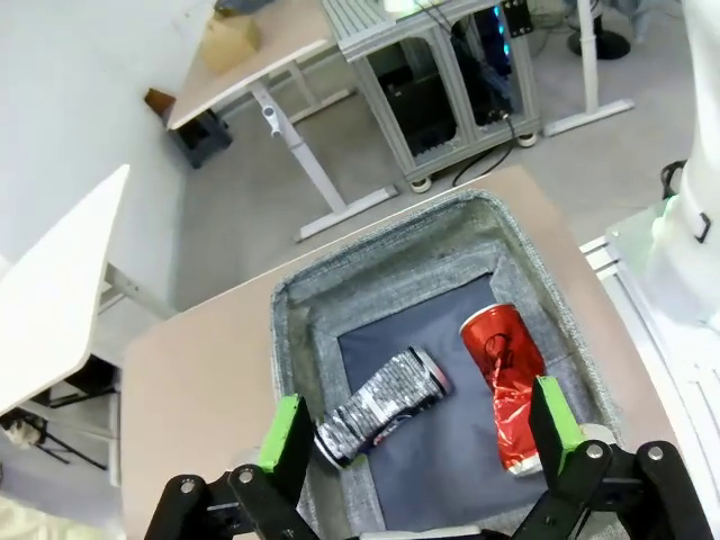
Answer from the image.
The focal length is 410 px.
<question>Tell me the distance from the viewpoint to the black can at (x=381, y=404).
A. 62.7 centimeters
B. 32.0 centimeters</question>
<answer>B</answer>
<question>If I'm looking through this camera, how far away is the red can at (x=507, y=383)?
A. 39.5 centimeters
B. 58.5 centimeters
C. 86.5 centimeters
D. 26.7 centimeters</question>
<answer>D</answer>
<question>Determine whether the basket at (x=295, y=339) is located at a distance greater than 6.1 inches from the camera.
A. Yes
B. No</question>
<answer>A</answer>
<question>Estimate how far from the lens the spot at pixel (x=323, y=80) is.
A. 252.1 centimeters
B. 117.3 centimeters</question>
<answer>A</answer>
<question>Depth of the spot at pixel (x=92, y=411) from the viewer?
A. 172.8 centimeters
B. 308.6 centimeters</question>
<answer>A</answer>
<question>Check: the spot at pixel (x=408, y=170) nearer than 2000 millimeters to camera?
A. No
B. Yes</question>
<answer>B</answer>
